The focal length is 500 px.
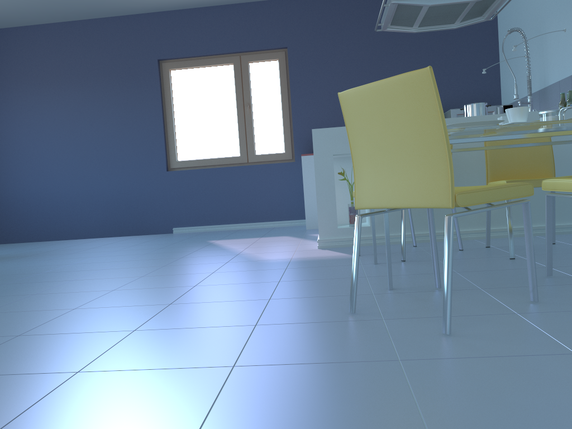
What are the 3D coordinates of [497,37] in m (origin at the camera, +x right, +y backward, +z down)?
(2.25, -5.25, -1.87)

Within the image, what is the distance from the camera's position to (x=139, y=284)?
7.96 ft

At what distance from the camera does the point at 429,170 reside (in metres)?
1.34

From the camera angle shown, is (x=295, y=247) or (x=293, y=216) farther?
(x=293, y=216)

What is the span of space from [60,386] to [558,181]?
1.71 m

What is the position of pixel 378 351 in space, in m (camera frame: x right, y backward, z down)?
(0.23, -1.22, 0.34)

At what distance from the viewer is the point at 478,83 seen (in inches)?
208

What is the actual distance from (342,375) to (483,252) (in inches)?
73.5

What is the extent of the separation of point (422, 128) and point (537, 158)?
1.72 metres

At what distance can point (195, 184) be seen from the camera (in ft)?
18.5

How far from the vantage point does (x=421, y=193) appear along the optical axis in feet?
4.46

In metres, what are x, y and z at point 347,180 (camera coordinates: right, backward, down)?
(0.42, -3.36, -0.23)

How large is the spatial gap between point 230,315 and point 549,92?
12.0 ft

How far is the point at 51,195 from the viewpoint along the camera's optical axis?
5.79 m

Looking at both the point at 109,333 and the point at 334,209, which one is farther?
the point at 334,209

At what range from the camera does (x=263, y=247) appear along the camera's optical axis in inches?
144

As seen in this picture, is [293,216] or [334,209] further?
[293,216]

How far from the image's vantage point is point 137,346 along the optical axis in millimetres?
1398

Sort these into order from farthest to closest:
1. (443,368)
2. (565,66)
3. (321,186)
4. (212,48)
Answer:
(212,48) > (565,66) > (321,186) > (443,368)

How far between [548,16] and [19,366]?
4.48 meters

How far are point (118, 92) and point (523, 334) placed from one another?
17.5 ft

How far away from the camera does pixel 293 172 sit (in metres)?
5.52

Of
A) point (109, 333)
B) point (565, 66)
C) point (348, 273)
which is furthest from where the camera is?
point (565, 66)
